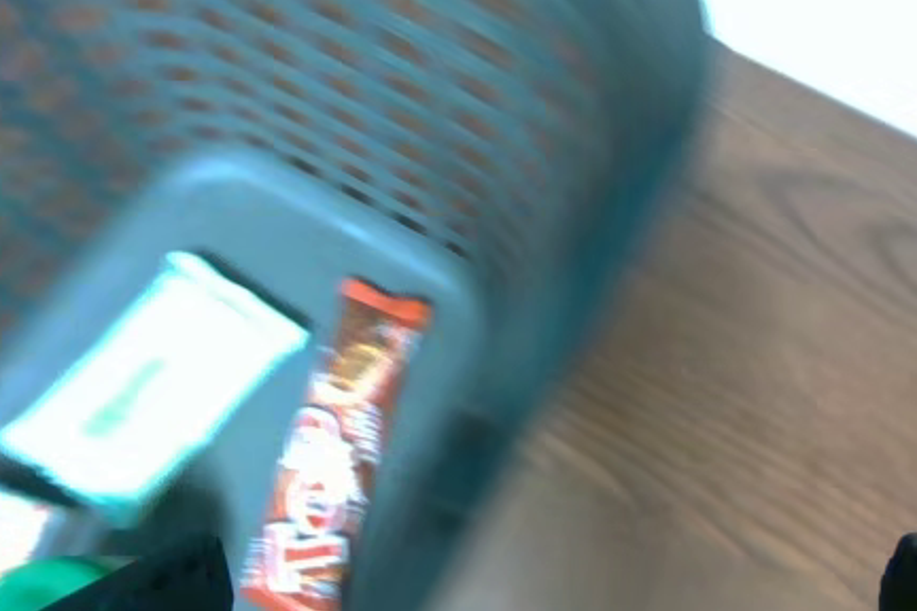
If the image were flipped vertically, which would be further left, the green lid or the red snack pack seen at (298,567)?
The green lid.
After a horizontal flip of this frame, like a selfie preview, where would the red snack pack appear: left or right?
Right.
Would a small move of the gripper to the camera's left take it farther from the green lid?
No.
